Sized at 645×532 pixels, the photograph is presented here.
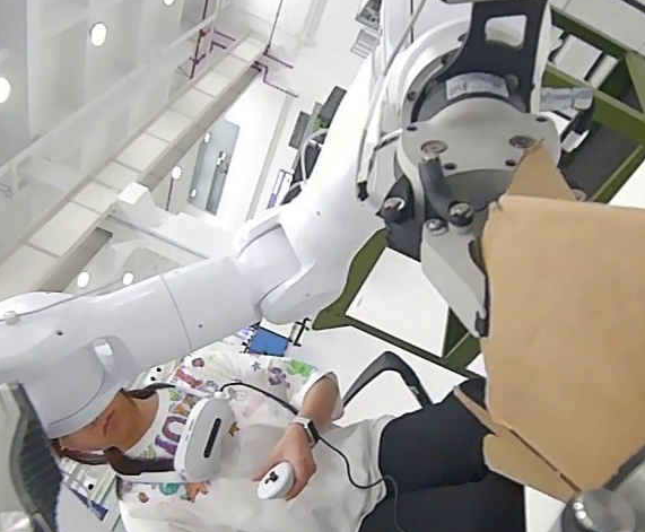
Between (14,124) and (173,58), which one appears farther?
(173,58)

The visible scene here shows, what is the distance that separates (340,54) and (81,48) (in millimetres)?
2711

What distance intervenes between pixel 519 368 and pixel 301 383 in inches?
34.68

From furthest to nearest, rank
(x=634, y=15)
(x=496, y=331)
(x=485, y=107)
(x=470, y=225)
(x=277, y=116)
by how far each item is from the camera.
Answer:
(x=277, y=116) → (x=634, y=15) → (x=485, y=107) → (x=470, y=225) → (x=496, y=331)

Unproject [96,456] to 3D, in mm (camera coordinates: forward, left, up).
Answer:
(941, 419, -343)

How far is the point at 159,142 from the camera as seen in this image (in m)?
6.36

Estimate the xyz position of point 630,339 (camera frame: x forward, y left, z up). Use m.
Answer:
(0.130, -0.076, -0.017)

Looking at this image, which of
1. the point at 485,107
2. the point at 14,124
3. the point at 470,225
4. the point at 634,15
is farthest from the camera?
the point at 14,124

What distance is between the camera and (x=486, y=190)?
24.3 centimetres

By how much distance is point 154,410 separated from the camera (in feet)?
3.25

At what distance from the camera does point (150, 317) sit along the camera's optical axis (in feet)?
1.72

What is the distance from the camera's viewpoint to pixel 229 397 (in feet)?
3.22

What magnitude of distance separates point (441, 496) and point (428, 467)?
6.9 cm

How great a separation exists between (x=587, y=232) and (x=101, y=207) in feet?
20.38

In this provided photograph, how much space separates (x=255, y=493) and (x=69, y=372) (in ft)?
1.67

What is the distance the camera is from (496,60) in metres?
0.28

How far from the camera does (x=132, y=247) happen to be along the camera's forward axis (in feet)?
19.16

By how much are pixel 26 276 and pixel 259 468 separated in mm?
5154

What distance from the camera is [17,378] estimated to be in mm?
472

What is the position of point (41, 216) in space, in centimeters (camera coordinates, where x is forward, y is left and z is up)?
(564.4, 293.6, 53.0)

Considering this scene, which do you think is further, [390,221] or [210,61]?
[210,61]

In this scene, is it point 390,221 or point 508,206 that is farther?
point 390,221

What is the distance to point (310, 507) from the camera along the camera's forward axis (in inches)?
35.58
